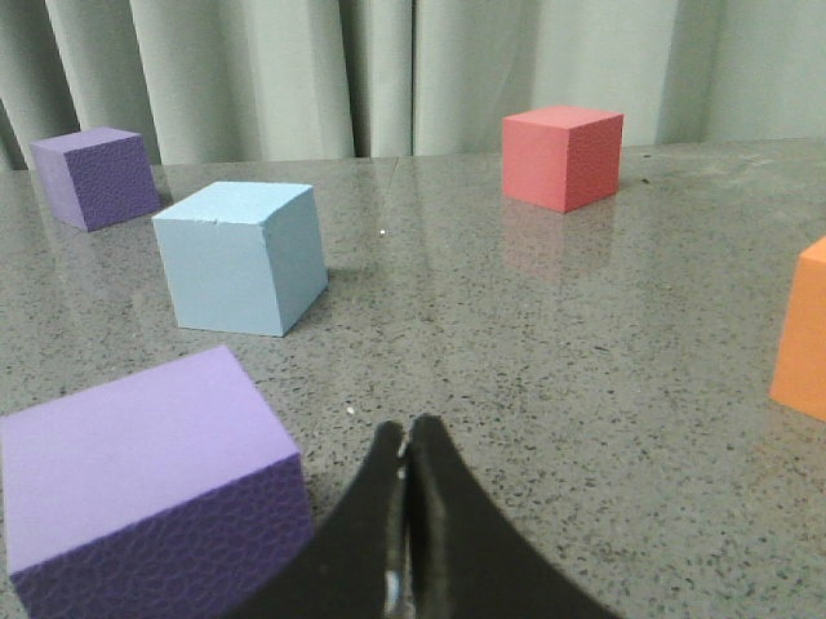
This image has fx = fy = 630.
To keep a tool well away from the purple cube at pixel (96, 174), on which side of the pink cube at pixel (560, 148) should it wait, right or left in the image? right
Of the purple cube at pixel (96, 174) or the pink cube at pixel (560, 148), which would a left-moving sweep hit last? the purple cube
